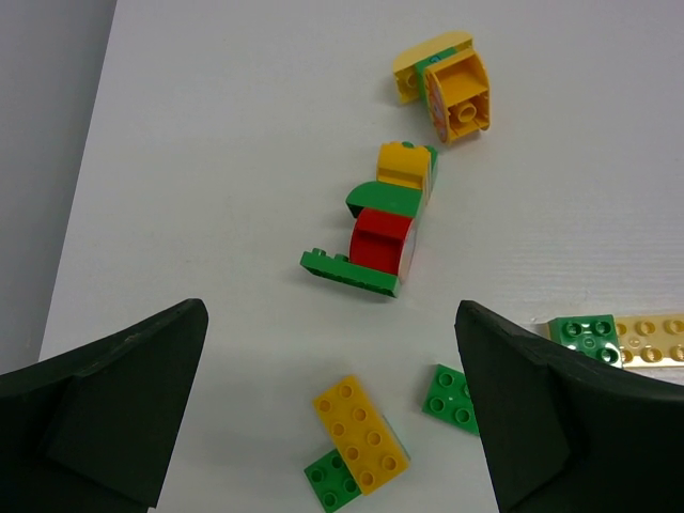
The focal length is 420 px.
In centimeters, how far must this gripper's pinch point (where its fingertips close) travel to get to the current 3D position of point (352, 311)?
15.5

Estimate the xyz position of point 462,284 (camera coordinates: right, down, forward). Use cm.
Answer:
(8.2, 1.6, 29.3)

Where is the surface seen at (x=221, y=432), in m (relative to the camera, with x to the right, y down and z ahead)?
(-0.088, 0.122, 0.298)

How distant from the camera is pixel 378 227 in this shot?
0.823 feet

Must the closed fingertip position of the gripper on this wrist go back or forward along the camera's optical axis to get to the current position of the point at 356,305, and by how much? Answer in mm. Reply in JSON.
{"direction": "forward", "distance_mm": 154}

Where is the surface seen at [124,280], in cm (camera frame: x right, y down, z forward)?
(-18.4, 1.6, 34.7)

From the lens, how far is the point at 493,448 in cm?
11.3

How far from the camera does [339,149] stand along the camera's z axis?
34.2cm

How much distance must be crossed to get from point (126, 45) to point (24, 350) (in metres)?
0.32

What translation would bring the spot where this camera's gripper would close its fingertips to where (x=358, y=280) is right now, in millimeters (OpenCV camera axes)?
(14, -5, 111)

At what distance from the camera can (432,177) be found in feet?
0.97

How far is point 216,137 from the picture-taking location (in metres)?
0.37

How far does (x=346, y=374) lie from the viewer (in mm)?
292

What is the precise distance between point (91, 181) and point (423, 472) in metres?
0.37

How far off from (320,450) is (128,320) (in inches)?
7.31

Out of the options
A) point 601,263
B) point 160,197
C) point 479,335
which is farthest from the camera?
point 160,197

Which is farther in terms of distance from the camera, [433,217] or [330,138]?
[330,138]

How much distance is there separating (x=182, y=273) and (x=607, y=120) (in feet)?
1.13

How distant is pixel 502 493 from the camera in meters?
0.11

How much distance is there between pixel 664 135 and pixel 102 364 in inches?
14.23

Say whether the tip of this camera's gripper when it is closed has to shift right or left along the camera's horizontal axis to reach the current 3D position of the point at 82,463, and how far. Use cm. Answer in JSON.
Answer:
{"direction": "left", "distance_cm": 4.6}

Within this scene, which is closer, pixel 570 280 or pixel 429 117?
pixel 570 280

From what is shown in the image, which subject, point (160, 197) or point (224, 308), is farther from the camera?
point (160, 197)

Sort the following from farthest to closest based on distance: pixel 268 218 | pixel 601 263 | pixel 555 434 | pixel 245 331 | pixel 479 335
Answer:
pixel 268 218, pixel 245 331, pixel 601 263, pixel 479 335, pixel 555 434

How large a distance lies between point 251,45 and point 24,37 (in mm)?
231

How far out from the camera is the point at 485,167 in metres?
0.31

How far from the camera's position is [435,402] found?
0.26 m
